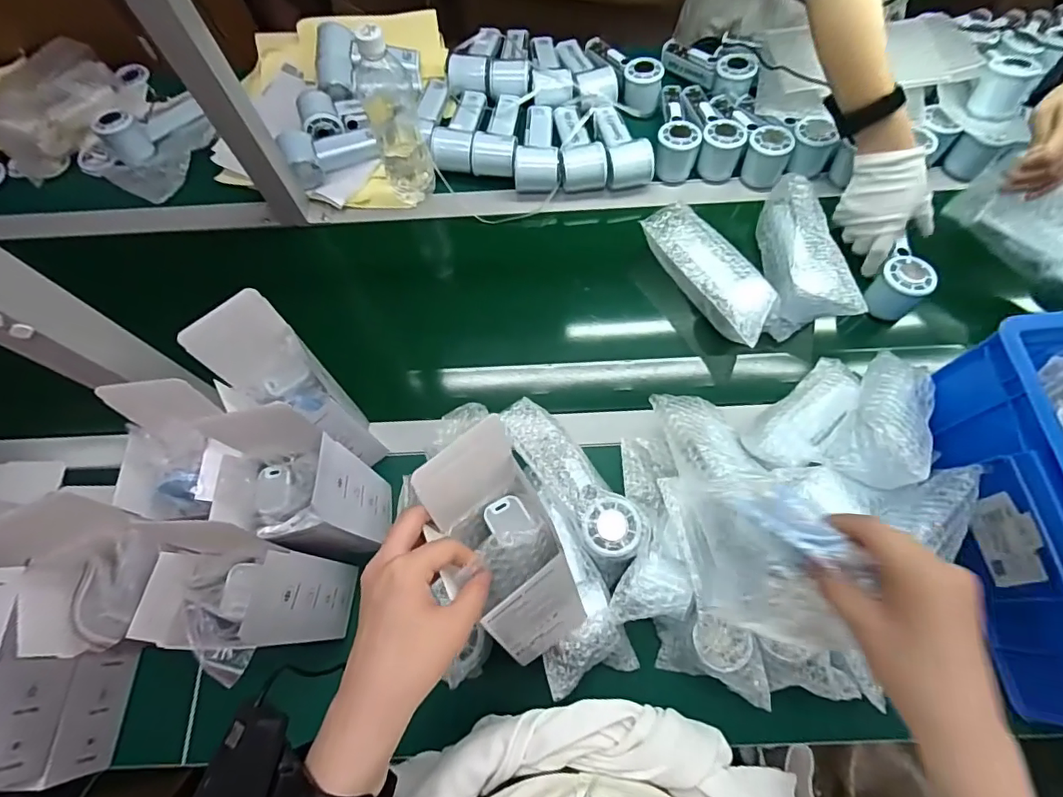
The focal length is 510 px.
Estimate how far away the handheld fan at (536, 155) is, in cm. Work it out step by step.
Opposite edges: (536, 105), (536, 194)
Physical size ~ 12.6 cm
Size in the image = 194 - 105 = 89 px
Distance = focal length * physical size / size in the image = 510 * 12.6 / 89 = 72.2 cm
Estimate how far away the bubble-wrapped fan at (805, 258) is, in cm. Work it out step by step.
Opposite edges: (786, 174), (835, 317)
Physical size ~ 18.8 cm
Size in the image = sqrt((835 - 786)**2 + (317 - 174)**2) = 151 px
Distance = focal length * physical size / size in the image = 510 * 18.8 / 151 = 63.5 cm
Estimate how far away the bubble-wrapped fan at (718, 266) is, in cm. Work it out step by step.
Opposite edges: (648, 216), (758, 340)
Physical size ~ 20.9 cm
Size in the image = sqrt((758 - 648)**2 + (340 - 216)**2) = 166 px
Distance = focal length * physical size / size in the image = 510 * 20.9 / 166 = 64.2 cm
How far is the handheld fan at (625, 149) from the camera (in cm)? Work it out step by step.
Opposite edges: (614, 106), (633, 188)
Physical size ~ 12.0 cm
Size in the image = sqrt((633 - 614)**2 + (188 - 106)**2) = 84 px
Distance = focal length * physical size / size in the image = 510 * 12.0 / 84 = 72.9 cm
